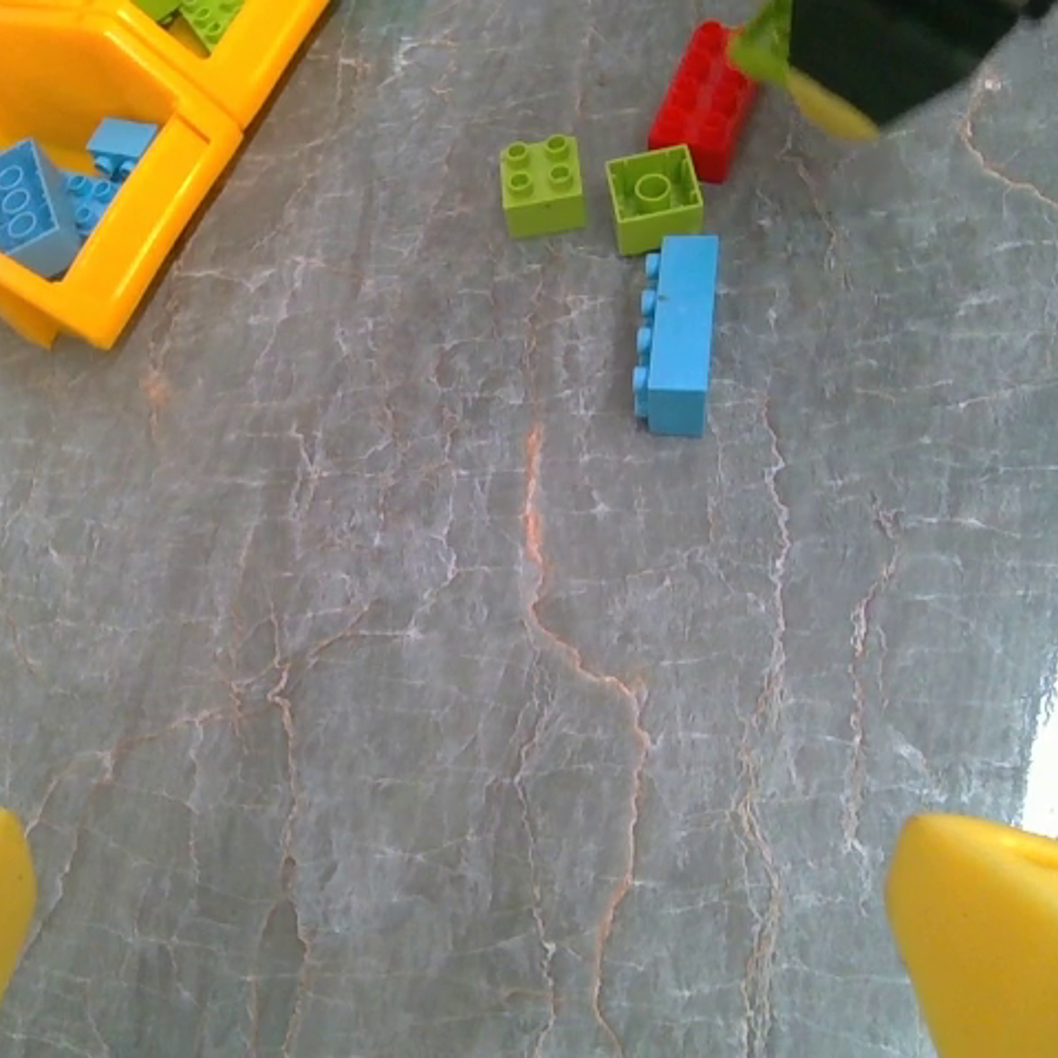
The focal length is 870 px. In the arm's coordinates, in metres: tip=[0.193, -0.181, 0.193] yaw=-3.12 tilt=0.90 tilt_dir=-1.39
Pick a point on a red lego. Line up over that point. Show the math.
Red lego: pixel (708, 100)
Where the gripper would land: (584, 900)
Gap right in the picture ≈ 0.072 m
Gap up in the picture ≈ 0.294 m
Picture right, in the arm's axes = (cos(yaw), sin(yaw)) = (cos(-3.12), sin(-3.12)) = (-1.000, -0.022)
Picture up, in the arm's axes = (-sin(yaw), cos(yaw)) = (0.022, -1.000)
Move = gap right × picture right + gap up × picture up = 0.072 × (-1.000, -0.022) + 0.294 × (0.022, -1.000) = (-0.066, -0.296) m
New position = tip + move = (0.193, -0.181) + (-0.066, -0.296) = (0.127, -0.477) m
Length of the move = √((-0.066)² + (-0.296)²) = 0.303 m
Lined up before moving (within 0.02 m)? 0.303 ≥ 0.02, so no
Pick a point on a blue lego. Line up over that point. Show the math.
Blue lego: pixel (679, 298)
Where the gripper would land: (584, 900)
Gap right in the picture ≈ 0.048 m
Gap up in the picture ≈ 0.188 m
Picture right, in the arm's axes = (cos(yaw), sin(yaw)) = (cos(-3.12), sin(-3.12)) = (-1.000, -0.022)
Picture up, in the arm's axes = (-sin(yaw), cos(yaw)) = (0.022, -1.000)
Move = gap right × picture right + gap up × picture up = 0.048 × (-1.000, -0.022) + 0.188 × (0.022, -1.000) = (-0.044, -0.189) m
New position = tip + move = (0.193, -0.181) + (-0.044, -0.189) = (0.149, -0.370) m
Length of the move = √((-0.044)² + (-0.189)²) = 0.194 m
Lined up before moving (within 0.02 m)? 0.194 ≥ 0.02, so no
